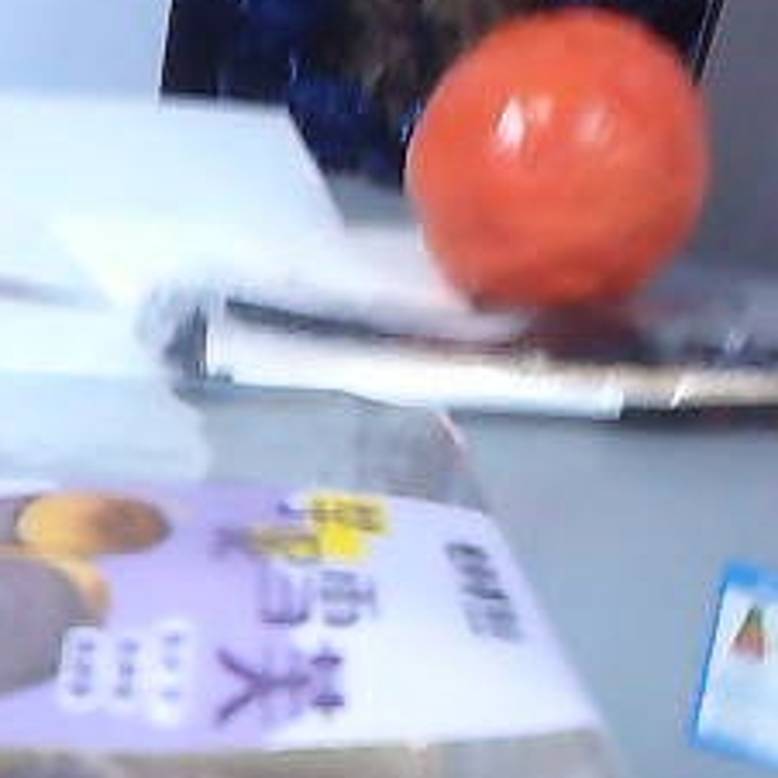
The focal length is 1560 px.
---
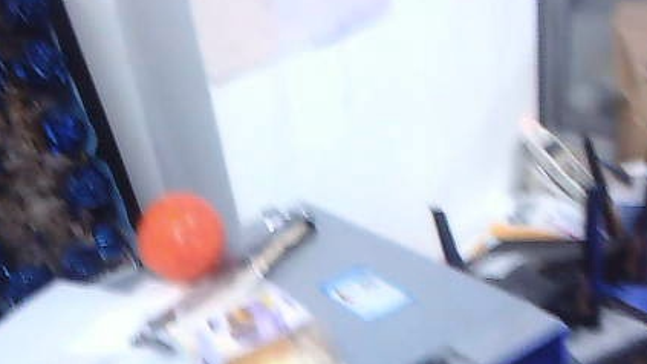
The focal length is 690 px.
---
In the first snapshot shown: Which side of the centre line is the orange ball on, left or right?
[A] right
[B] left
[A]
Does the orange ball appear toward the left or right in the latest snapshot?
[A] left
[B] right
[A]
